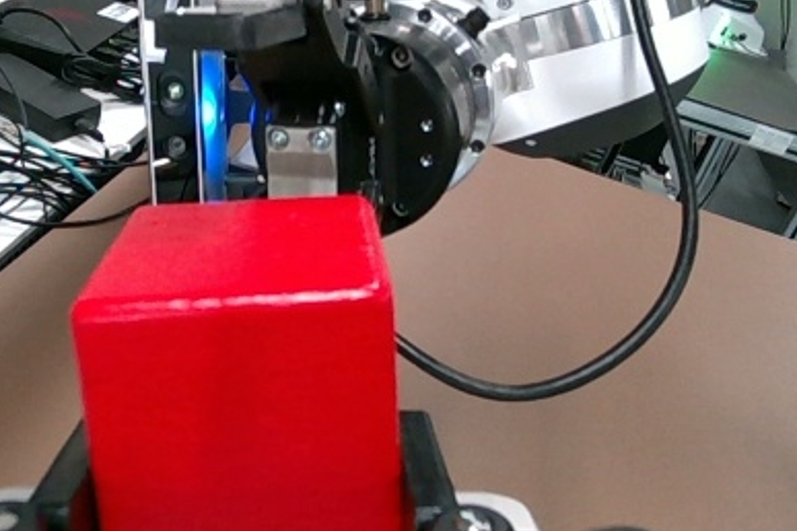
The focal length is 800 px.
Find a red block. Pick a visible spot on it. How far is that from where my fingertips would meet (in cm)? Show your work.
Where the fingertips would meet: at (257, 450), depth ≈ 16.4 cm
Red block: at (233, 320), depth ≈ 12.2 cm
Ahead = object depth − fingertip depth = 12.2 − 16.4 = -4.2 cm
Right of the fingertips ≈ -0.1 cm
Down from the fingertips ≈ -3.6 cm
Straight-line distance = √(ahead² + right² + down²) = √((-4.2)² + (-0.1)² + (-3.6)²) = 5.5 cm
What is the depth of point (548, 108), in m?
0.348
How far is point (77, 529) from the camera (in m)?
0.130
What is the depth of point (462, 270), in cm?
95.6
